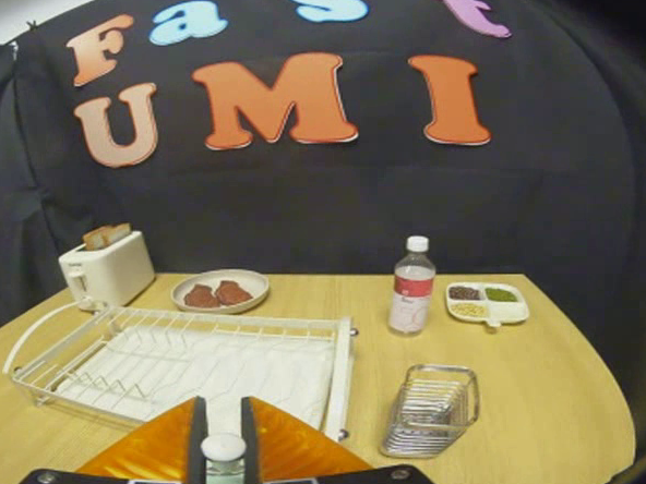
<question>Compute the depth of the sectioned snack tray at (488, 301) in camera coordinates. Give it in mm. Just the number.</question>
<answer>601</answer>
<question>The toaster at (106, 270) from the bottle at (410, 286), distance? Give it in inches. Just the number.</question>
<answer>21.2</answer>
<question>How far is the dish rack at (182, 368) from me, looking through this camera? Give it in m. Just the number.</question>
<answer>0.439</answer>
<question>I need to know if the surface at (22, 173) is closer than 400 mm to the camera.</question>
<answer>No</answer>
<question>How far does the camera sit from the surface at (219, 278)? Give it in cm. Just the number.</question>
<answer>74.3</answer>
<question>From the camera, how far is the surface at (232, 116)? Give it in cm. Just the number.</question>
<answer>76.6</answer>
